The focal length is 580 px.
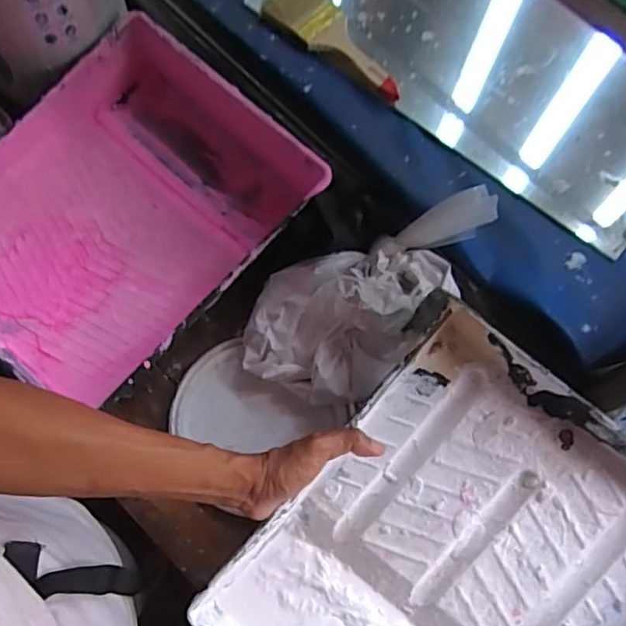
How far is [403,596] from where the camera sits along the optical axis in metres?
0.48

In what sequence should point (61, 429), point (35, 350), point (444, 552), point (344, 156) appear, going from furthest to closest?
point (344, 156) → point (35, 350) → point (444, 552) → point (61, 429)

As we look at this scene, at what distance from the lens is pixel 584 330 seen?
563 millimetres

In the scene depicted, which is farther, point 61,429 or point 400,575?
point 400,575

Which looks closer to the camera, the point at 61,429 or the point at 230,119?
the point at 61,429

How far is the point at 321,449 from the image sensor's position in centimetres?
43.7

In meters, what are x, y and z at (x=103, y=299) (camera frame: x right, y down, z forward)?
(-0.220, -0.010, 0.594)

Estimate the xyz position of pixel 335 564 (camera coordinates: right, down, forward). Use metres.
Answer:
(0.020, 0.231, 0.498)

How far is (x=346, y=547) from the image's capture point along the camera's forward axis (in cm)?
49.4

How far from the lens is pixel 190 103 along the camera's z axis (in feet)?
2.20

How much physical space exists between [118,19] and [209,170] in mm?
173

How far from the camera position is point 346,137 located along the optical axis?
64.4 centimetres

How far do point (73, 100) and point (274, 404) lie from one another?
387mm

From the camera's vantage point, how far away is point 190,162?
699 mm

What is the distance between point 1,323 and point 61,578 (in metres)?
0.30

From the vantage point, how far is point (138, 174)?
0.66 metres

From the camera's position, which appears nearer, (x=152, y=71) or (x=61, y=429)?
(x=61, y=429)

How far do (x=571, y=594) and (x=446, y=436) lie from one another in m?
0.17

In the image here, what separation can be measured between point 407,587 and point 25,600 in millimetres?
318

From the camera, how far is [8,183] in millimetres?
610

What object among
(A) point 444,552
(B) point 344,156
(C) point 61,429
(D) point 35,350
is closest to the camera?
(C) point 61,429

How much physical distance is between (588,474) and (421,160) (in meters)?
0.36

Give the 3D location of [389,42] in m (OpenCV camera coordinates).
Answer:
(0.083, -0.297, 0.719)
